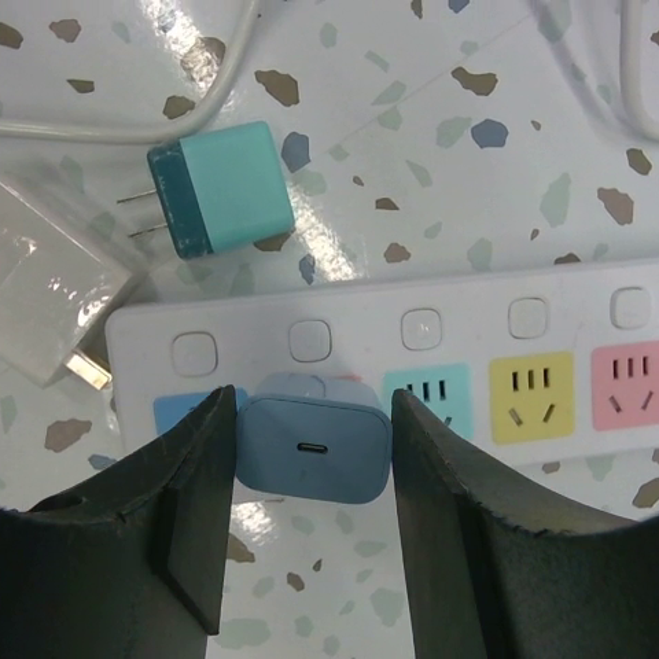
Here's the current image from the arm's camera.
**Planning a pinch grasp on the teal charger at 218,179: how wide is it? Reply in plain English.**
It measures about 0.044 metres.

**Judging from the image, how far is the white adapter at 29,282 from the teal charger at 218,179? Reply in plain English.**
0.074 metres or so.

